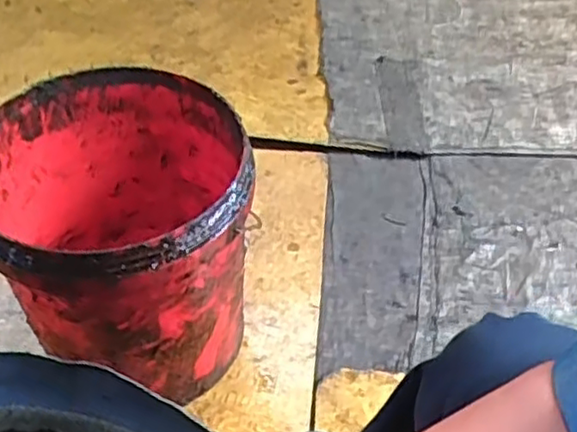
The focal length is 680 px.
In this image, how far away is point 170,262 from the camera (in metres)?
0.649

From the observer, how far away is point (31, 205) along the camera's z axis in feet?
2.819

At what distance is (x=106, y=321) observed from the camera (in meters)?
0.704

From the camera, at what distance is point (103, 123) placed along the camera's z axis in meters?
0.866

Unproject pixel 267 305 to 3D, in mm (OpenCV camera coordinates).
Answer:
(-30, 125, 945)

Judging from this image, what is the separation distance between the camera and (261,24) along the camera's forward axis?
1.385m

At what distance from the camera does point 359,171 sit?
110.6 cm

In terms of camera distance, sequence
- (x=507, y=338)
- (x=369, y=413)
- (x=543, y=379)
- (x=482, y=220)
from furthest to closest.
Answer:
(x=482, y=220) > (x=369, y=413) > (x=507, y=338) > (x=543, y=379)

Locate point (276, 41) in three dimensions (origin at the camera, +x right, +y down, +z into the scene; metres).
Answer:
(-0.023, -0.338, 1.327)

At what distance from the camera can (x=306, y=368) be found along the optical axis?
2.917 ft

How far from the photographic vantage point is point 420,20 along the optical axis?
1.307m

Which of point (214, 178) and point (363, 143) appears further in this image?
point (363, 143)

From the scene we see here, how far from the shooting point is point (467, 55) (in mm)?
1228

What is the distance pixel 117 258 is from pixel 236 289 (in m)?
0.203

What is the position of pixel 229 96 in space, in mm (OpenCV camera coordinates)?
(-107, -215, 1232)

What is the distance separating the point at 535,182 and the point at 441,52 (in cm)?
30.4

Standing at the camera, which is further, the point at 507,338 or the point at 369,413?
the point at 369,413

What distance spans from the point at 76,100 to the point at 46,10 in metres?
0.820

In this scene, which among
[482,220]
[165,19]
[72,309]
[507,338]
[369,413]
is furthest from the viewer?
[165,19]

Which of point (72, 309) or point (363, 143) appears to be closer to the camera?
point (72, 309)

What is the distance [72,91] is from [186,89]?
0.462 feet

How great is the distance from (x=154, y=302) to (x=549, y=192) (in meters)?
0.674

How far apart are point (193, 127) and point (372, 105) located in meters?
0.428
